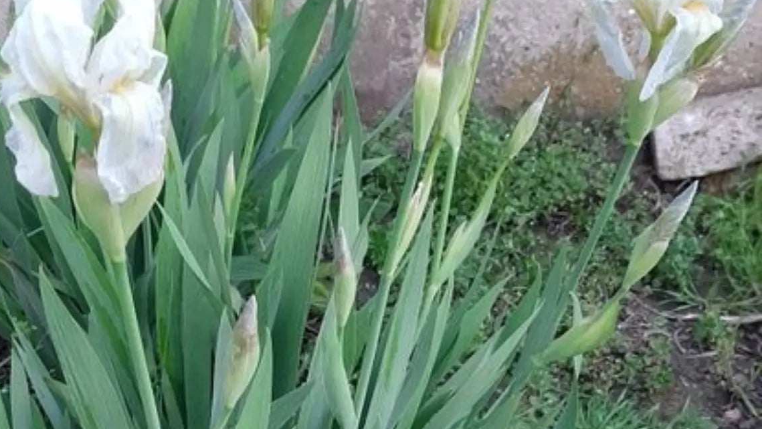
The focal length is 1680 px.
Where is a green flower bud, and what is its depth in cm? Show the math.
Location: (457, 81)
Opposite edges: (448, 144), (472, 12)
Size in pixels = √((472 − 448)² + (144 − 12)²) = 134 px
Physical size ≈ 8.0 cm
Distance from the camera = focal length × physical size ÷ size in pixels = 1680 × 8.0 ÷ 134 = 100.3 cm
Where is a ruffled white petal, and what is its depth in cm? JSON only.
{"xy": [50, 42], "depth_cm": 79.2}
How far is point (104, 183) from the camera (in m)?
0.81
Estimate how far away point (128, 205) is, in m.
0.83
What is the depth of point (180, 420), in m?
1.31
